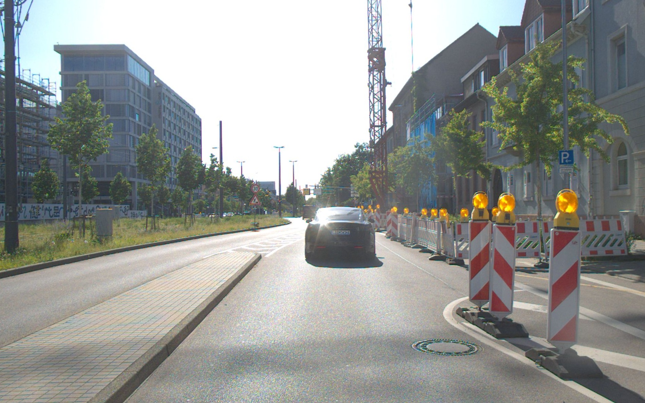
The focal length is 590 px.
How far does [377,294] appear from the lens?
32.8ft

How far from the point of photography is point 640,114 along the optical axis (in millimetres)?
20450

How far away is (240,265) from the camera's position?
44.3ft

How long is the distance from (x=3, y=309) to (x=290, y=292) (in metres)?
4.40

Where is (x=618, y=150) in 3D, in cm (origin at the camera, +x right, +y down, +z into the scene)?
(1141, -186, 2265)

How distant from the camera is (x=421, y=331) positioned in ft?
23.4

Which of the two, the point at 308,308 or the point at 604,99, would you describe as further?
the point at 604,99

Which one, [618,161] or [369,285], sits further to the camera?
[618,161]

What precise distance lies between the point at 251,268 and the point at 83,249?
21.4 ft

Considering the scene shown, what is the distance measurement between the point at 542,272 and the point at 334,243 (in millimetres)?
5202

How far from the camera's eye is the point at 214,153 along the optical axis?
176 feet

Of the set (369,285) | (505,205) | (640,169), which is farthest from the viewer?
(505,205)

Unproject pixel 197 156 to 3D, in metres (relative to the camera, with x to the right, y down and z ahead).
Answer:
(-9.09, -3.10, 43.15)

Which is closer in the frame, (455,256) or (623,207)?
(455,256)

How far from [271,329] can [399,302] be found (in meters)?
2.64

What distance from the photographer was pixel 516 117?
19.3m

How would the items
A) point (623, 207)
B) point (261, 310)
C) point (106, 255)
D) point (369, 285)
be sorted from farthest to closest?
point (623, 207), point (106, 255), point (369, 285), point (261, 310)

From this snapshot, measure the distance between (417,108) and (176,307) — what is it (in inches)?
2195

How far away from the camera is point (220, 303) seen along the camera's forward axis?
9017 mm

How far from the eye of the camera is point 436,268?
14.0 meters

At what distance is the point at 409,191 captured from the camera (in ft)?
146

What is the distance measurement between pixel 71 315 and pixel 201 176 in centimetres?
3584

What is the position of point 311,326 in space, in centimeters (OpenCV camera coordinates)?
(-14, 151, 747)
